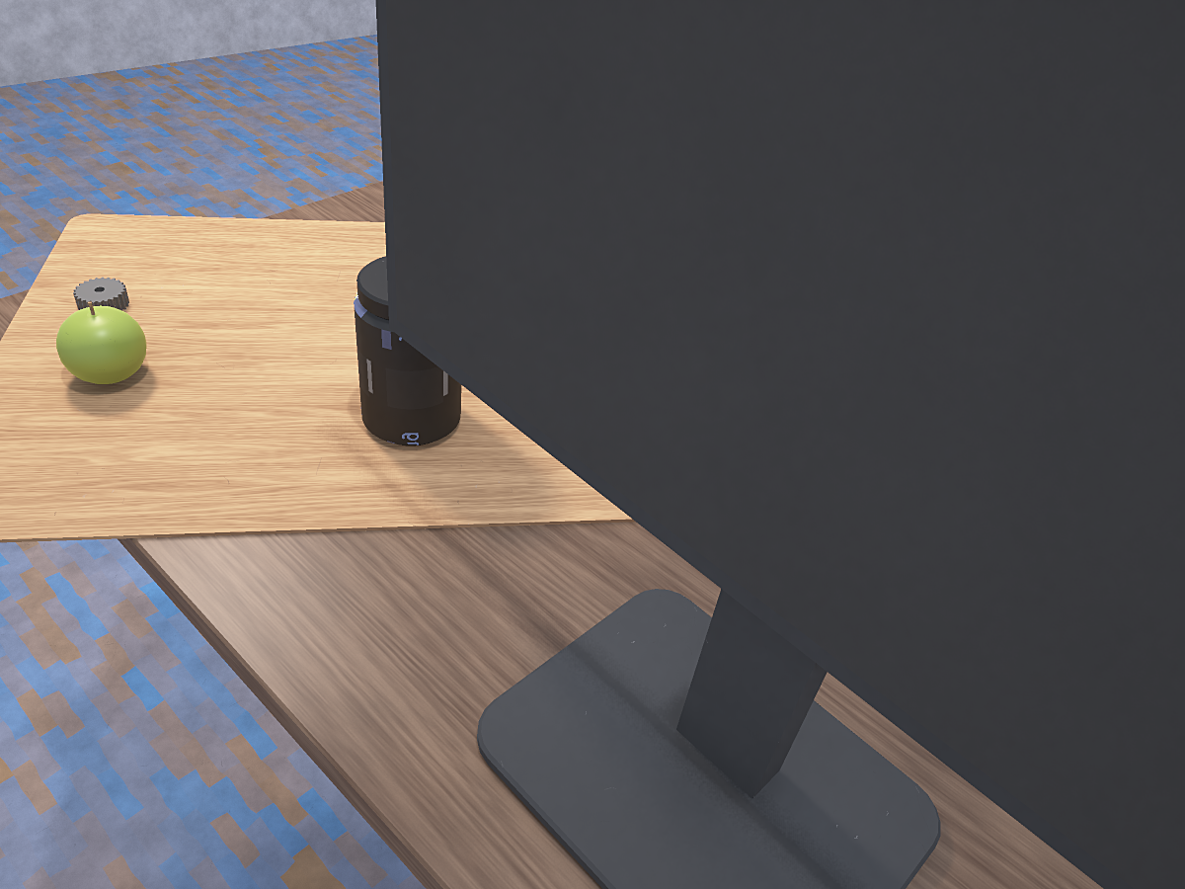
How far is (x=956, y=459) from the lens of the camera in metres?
0.30

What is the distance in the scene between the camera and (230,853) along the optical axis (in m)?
1.29

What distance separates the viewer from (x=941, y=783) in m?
0.52

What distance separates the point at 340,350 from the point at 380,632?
11.50 inches

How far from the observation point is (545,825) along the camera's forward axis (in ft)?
1.53

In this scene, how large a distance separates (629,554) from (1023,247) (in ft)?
1.31

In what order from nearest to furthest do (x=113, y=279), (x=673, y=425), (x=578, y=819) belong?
1. (x=673, y=425)
2. (x=578, y=819)
3. (x=113, y=279)

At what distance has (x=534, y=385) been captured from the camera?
17.89 inches

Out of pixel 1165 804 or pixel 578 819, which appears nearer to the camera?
pixel 1165 804

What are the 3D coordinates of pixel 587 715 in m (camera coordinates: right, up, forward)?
(-0.003, -0.154, 0.511)

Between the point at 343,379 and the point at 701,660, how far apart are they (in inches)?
15.70

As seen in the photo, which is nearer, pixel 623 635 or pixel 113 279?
pixel 623 635

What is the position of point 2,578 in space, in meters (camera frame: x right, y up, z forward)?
(-1.042, -0.236, 1.594)

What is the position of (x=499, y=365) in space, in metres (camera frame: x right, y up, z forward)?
(-0.049, 0.041, 0.470)

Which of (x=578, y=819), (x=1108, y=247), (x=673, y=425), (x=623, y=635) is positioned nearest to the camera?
(x=1108, y=247)

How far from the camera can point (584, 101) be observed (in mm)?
351

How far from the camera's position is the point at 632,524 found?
64.3 centimetres

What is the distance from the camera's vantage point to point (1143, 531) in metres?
0.26

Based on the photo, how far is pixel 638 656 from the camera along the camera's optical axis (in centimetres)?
54.6

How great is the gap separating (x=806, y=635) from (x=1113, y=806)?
0.405 ft

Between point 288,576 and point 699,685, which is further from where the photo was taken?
point 288,576

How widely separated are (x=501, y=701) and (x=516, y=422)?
0.16 metres

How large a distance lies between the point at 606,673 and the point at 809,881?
0.15 meters
